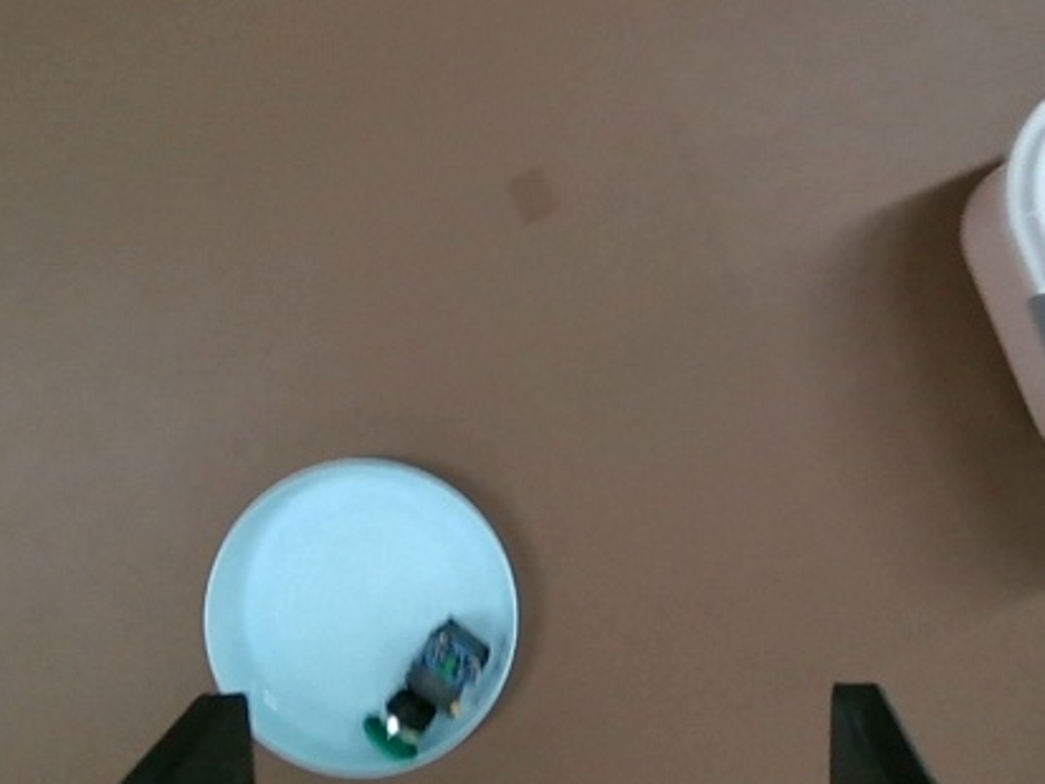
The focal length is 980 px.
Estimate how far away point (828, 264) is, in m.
0.606
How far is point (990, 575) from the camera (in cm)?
60.3
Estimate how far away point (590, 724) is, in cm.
59.6
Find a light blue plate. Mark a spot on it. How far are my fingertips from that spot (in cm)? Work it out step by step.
Where the fingertips would meet: pixel (548, 708), depth ≈ 16.4 cm
Light blue plate: pixel (352, 555), depth ≈ 59.2 cm
Ahead = object depth - fingertip depth = 59.2 - 16.4 = 42.8 cm
Right of the fingertips ≈ -14.5 cm
Down from the fingertips ≈ 6.9 cm
Straight-line distance = √(ahead² + right² + down²) = √(42.8² + (-14.5)² + 6.9²) = 45.7 cm
